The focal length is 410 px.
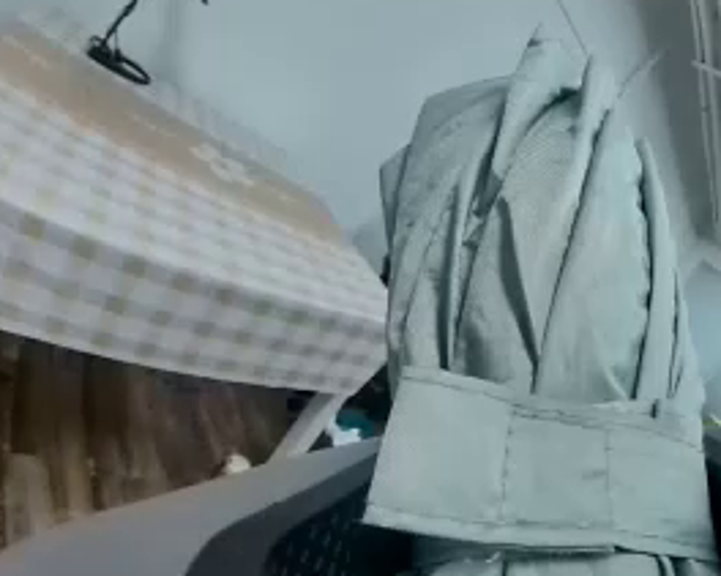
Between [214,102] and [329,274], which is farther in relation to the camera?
[214,102]

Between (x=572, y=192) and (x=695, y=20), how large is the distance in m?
2.75

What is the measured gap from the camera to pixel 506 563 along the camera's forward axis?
79 millimetres

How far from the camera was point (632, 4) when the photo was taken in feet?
5.70

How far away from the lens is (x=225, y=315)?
0.72 meters

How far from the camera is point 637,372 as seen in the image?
82mm

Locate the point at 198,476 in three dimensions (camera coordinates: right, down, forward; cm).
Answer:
(-50.2, 54.5, 126.9)

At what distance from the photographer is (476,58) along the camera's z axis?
1.73m

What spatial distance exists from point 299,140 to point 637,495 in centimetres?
177.4

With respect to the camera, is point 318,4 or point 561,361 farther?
point 318,4

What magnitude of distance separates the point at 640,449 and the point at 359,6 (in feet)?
5.70

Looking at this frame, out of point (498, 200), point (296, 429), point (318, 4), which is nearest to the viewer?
point (498, 200)

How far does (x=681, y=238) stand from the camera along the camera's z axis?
3.99 m

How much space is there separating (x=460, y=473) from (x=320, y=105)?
173.7cm

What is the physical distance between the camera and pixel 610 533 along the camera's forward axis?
0.07 meters

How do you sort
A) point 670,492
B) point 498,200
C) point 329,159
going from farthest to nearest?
1. point 329,159
2. point 498,200
3. point 670,492

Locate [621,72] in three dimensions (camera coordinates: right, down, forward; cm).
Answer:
(159.2, -142.6, 206.3)

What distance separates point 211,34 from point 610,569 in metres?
1.65

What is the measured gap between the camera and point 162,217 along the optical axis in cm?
70.4

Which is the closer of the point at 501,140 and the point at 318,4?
the point at 501,140

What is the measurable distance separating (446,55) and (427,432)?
1.93m

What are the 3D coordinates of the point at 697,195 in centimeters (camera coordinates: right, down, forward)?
(379.7, -102.7, 356.5)

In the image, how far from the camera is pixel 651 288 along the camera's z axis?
0.08 metres
